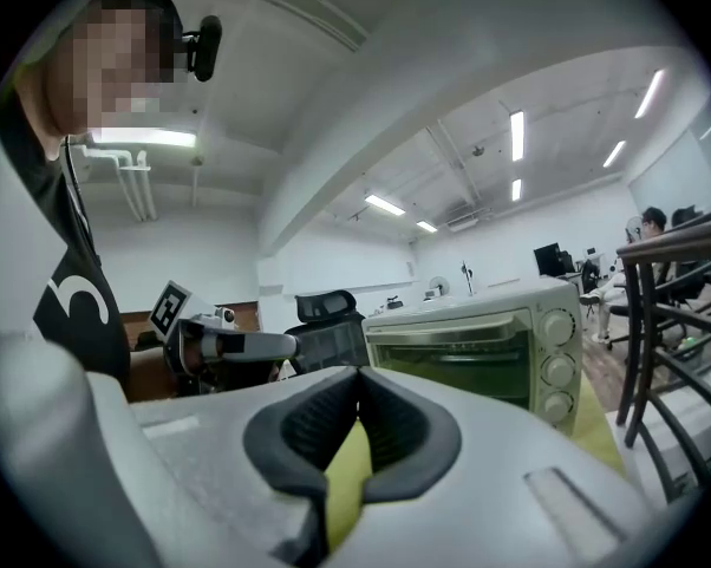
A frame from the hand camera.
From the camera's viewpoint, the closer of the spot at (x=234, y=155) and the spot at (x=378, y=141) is the spot at (x=378, y=141).
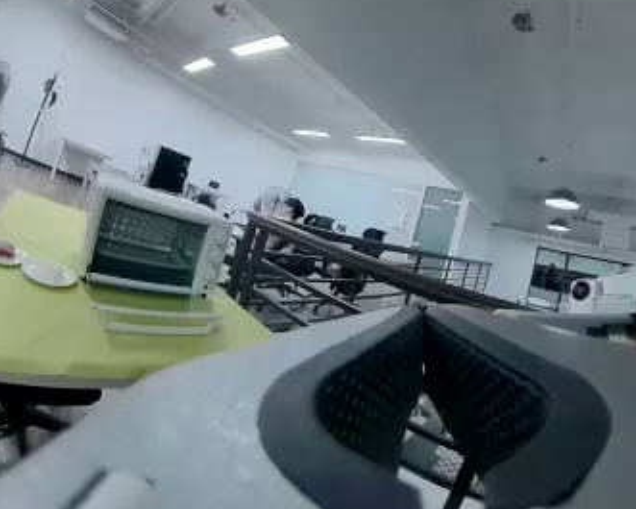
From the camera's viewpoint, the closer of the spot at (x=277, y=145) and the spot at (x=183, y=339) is the spot at (x=183, y=339).
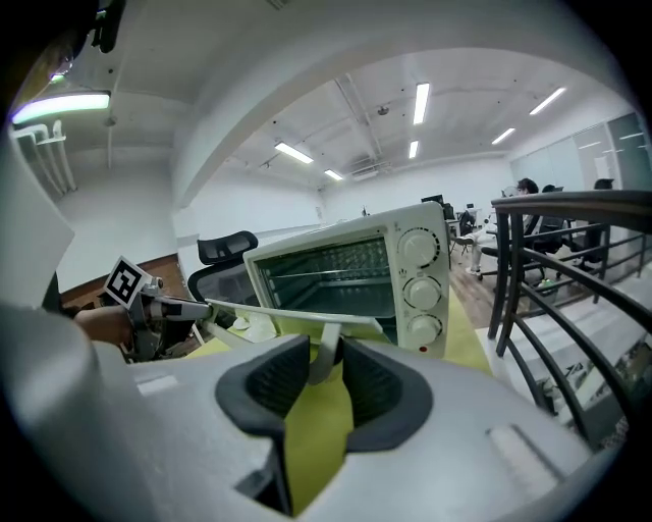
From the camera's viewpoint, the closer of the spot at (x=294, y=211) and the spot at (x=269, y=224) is the spot at (x=269, y=224).
